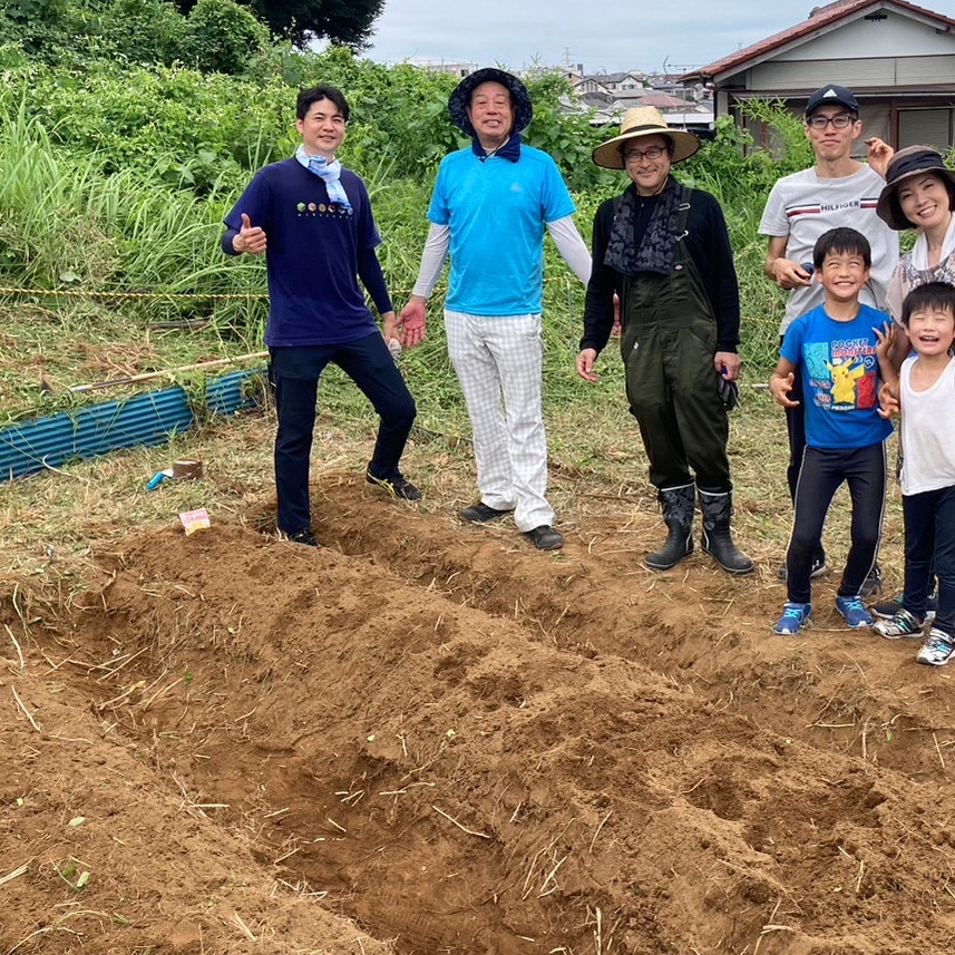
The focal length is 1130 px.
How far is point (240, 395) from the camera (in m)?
6.43
